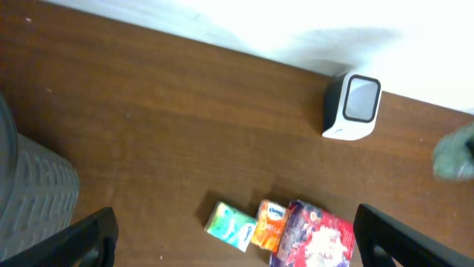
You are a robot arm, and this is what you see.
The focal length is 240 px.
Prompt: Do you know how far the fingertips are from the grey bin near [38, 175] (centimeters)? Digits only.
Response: 22.3

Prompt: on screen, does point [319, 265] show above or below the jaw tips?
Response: below

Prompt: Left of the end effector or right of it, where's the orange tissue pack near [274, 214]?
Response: right

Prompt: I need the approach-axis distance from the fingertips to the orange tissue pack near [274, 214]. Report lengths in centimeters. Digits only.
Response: 24.7

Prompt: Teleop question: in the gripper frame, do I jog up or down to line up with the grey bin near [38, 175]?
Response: down

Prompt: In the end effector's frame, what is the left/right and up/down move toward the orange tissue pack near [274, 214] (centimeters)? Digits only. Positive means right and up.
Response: [6.5, -24.2]

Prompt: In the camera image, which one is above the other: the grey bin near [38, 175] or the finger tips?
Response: the grey bin near [38, 175]

